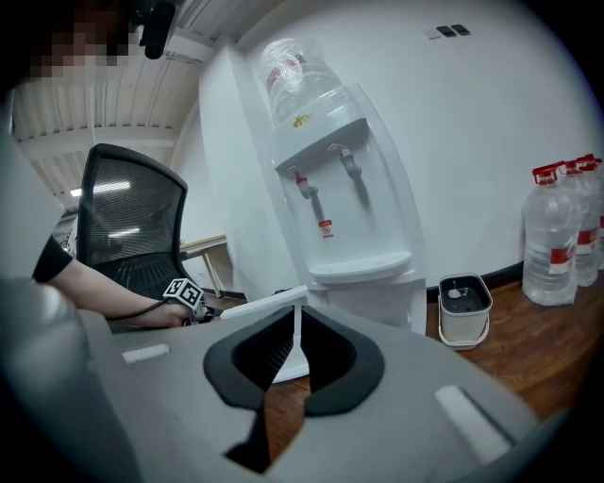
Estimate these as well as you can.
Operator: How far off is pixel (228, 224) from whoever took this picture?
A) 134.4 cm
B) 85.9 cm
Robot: B
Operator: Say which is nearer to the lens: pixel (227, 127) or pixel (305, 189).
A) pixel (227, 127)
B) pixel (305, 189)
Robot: B
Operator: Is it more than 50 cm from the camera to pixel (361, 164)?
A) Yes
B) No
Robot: B
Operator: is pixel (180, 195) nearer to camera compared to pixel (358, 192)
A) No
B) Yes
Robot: A
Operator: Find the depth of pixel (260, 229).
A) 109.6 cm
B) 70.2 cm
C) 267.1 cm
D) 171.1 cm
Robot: B
